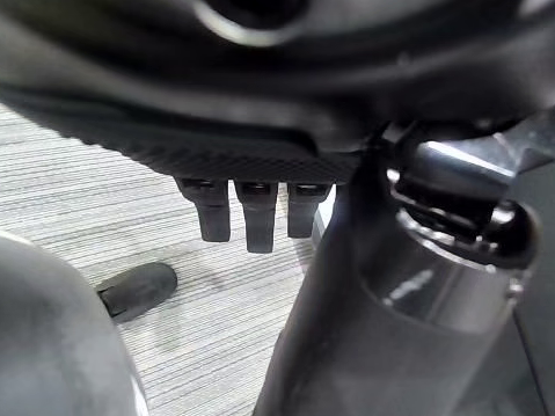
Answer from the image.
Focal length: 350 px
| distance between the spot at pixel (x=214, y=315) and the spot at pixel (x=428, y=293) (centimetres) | 57.8 |
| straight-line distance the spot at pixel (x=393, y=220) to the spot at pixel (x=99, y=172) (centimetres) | 61.0 |
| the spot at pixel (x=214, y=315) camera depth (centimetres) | 59.4 |
